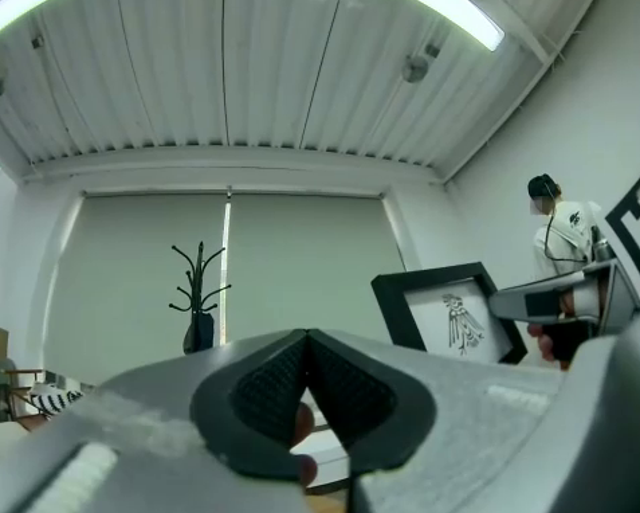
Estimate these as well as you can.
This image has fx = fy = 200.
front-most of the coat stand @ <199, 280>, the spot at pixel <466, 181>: the coat stand @ <199, 280>
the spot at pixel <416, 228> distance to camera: 7 ft
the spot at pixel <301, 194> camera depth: 7 ft
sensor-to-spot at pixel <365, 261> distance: 6 ft
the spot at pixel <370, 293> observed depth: 6 ft
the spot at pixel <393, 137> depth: 6 ft
